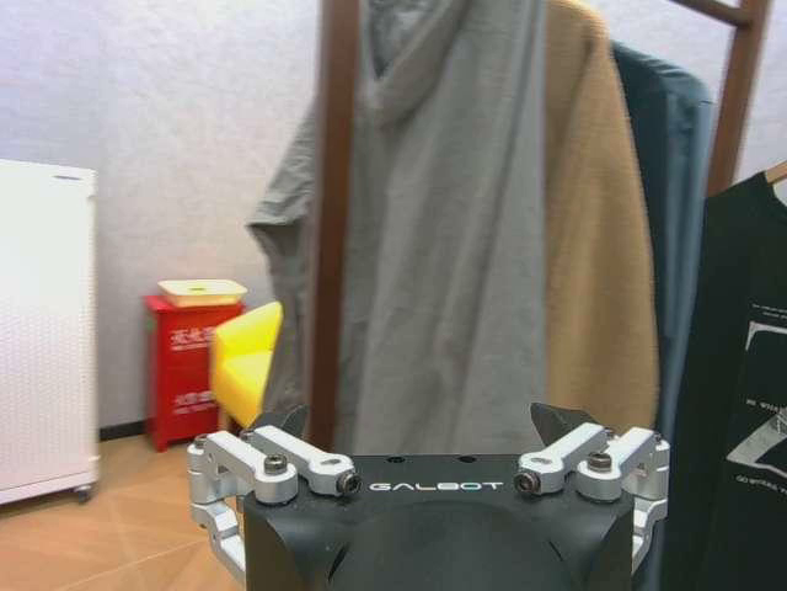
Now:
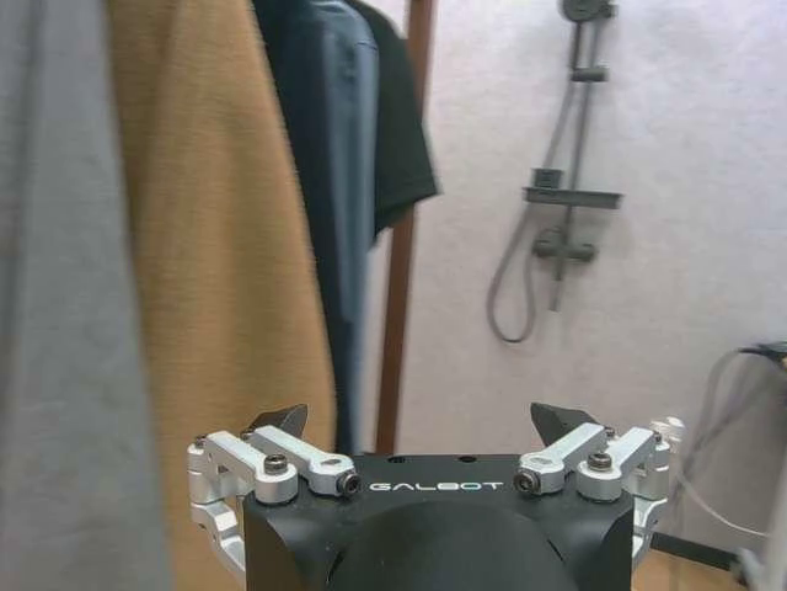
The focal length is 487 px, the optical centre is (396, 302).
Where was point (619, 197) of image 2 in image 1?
hidden
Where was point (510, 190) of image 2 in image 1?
hidden
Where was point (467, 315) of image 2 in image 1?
hidden
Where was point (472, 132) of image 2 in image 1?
hidden
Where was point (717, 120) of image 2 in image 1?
out of view
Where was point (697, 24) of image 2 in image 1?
out of view
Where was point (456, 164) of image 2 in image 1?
hidden
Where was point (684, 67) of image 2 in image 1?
out of view
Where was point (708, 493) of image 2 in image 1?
out of view
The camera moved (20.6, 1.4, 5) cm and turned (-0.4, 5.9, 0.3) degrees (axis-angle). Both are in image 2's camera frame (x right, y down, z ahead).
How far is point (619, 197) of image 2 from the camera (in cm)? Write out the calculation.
Match in image 1: hidden, so can't triangulate
Depth: about 142.4 cm
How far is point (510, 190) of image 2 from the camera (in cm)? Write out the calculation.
Match in image 1: hidden, so can't triangulate
Depth: about 162.6 cm
